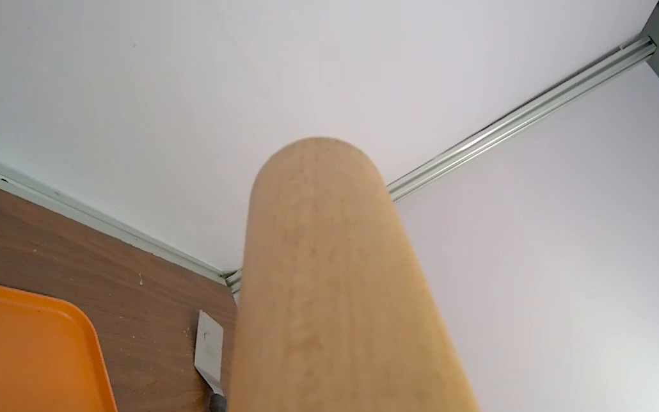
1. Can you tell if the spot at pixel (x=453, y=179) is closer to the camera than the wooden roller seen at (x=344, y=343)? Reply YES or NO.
NO
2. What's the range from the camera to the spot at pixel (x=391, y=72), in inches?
Looks like 24.8 in.
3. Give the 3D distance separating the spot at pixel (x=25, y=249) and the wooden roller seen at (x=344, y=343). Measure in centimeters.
The distance is about 50.9 cm.
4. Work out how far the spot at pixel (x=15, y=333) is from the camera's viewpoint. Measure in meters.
The depth is 0.389 m.
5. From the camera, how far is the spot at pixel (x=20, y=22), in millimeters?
Approximately 417 mm.
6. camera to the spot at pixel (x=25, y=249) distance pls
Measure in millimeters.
Looks like 463 mm.
